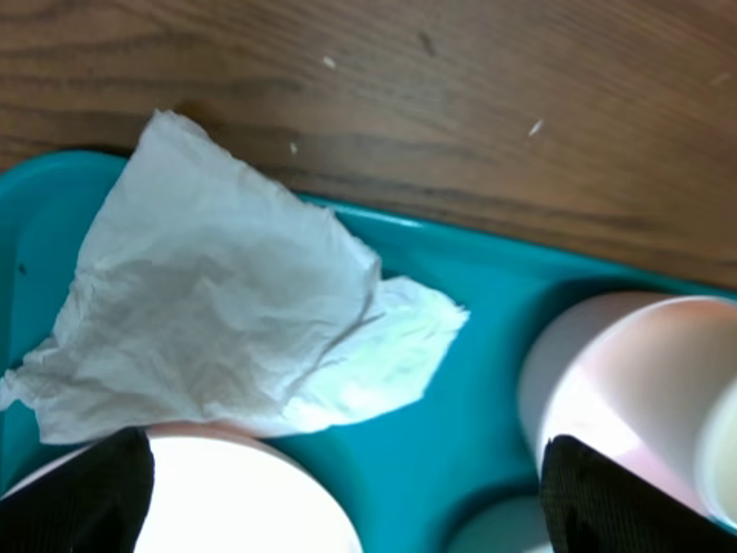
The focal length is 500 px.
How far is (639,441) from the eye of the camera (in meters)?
0.220

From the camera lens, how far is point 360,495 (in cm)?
26.3

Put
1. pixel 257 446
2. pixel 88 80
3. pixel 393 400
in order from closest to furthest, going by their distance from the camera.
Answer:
pixel 88 80, pixel 257 446, pixel 393 400

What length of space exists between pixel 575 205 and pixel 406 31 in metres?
0.113

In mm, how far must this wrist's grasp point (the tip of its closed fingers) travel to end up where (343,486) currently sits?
182

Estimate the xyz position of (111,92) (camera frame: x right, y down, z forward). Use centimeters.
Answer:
(-10.2, -7.3, 19.4)

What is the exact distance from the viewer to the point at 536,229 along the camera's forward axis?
243 millimetres

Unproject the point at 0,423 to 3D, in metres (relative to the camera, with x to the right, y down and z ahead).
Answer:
(-0.166, 0.066, 0.216)

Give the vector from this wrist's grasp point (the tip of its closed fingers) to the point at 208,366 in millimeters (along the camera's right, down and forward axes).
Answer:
(-65, 5, 117)

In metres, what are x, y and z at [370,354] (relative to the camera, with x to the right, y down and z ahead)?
(0.001, 0.036, 0.231)

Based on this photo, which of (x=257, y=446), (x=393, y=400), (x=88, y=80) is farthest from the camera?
(x=393, y=400)

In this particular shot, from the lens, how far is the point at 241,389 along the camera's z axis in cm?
21.8

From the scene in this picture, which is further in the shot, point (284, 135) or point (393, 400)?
point (393, 400)

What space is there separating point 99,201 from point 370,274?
0.380 feet

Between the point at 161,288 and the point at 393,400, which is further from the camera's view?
the point at 393,400

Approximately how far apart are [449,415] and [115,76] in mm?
218

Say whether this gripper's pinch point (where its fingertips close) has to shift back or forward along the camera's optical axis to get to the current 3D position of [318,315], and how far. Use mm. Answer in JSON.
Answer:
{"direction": "forward", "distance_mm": 123}

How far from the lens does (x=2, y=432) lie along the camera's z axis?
219mm

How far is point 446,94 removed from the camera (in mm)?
218

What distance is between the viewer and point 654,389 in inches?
7.79

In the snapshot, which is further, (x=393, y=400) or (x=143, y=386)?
(x=393, y=400)

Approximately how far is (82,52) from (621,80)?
23.0cm

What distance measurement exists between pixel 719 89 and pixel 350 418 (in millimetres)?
234

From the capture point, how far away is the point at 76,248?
0.666 feet

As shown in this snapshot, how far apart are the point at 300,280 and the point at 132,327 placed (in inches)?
2.86

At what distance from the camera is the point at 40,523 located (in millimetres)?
60

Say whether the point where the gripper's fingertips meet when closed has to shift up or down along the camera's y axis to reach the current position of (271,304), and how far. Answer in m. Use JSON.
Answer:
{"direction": "up", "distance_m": 0.022}
